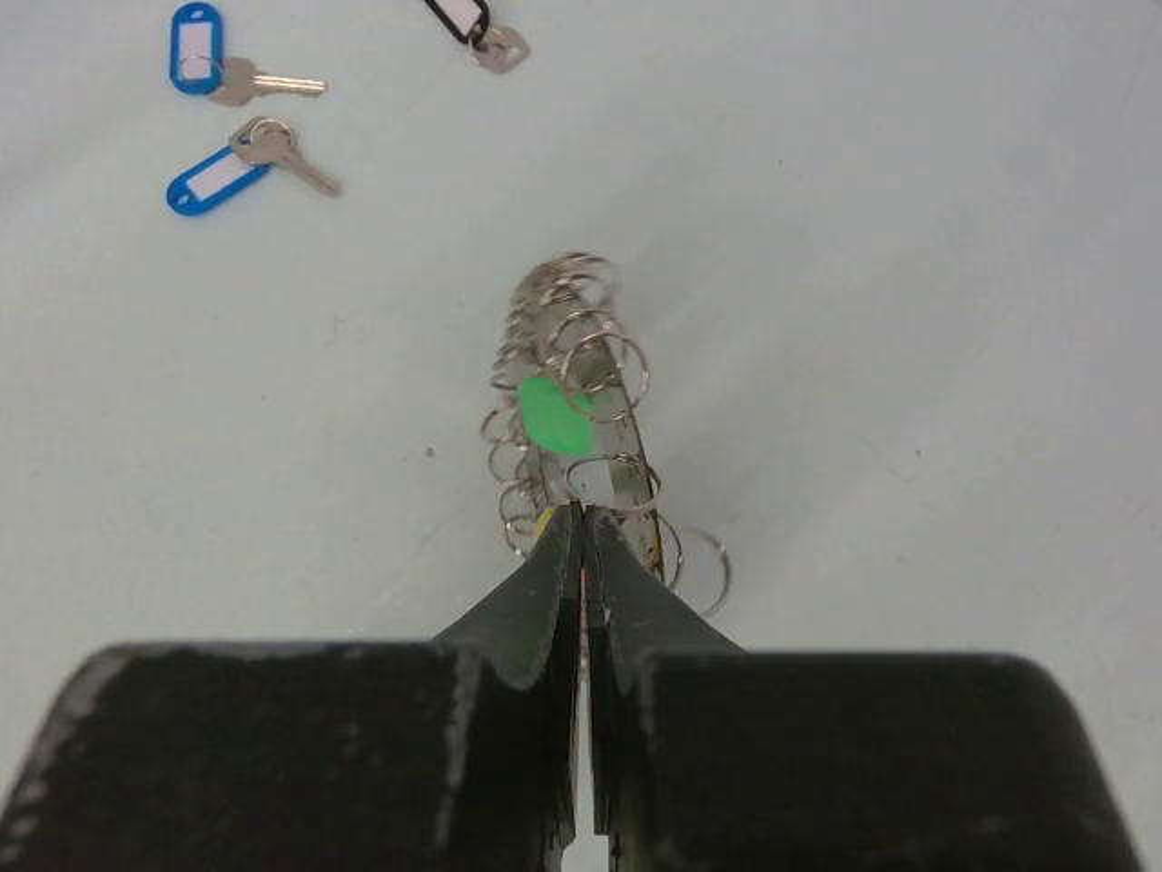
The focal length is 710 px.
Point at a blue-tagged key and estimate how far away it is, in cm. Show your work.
Location: (195, 31)
Edges: (171, 48), (222, 48)
Size in pixels = 222 - 171 = 51 px
Real size ~ 2.3 cm
Distance = focal length * real size / size in pixels = 710 * 2.3 / 51 = 32.0 cm
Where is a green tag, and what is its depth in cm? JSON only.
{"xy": [558, 427], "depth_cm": 12.9}
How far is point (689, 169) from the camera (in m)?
0.339
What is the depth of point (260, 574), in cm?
28.6
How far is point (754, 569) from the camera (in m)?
0.305
